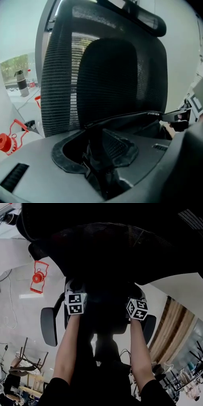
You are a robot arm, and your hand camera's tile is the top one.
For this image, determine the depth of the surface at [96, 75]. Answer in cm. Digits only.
9.3
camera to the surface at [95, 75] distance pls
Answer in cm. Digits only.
9.2
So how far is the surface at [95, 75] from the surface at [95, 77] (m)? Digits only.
0.003
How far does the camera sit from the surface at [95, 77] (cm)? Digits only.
9.3
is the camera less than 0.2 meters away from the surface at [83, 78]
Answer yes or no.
Yes
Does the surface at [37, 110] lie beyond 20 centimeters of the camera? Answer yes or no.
Yes
